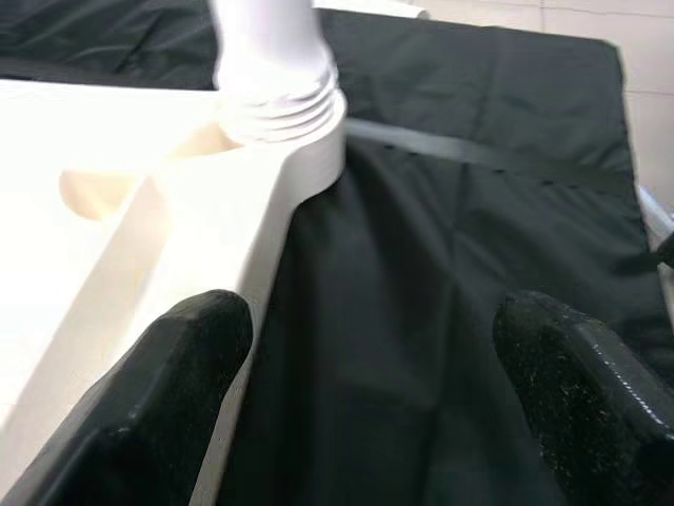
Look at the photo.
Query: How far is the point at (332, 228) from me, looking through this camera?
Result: The range from the camera to the point at (332, 228) is 213 mm.
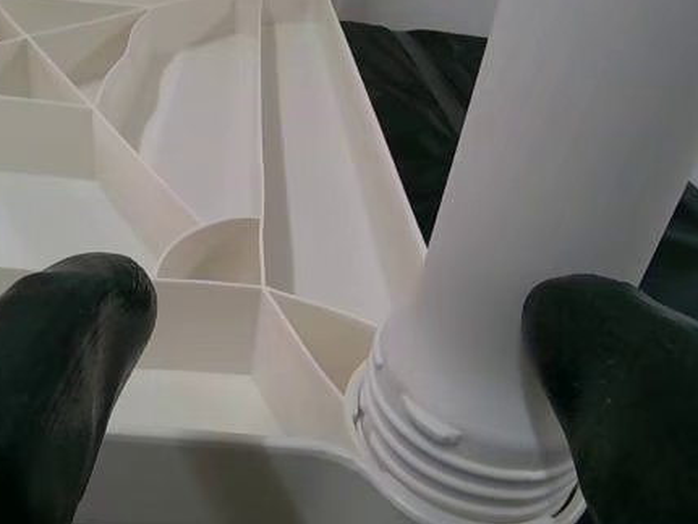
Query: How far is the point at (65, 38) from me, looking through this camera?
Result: The range from the camera to the point at (65, 38) is 359 mm.
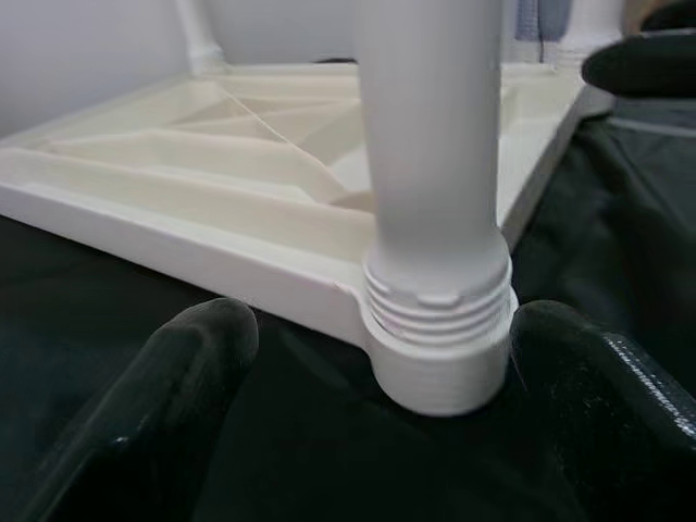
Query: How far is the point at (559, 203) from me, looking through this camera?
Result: The range from the camera to the point at (559, 203) is 308 mm.
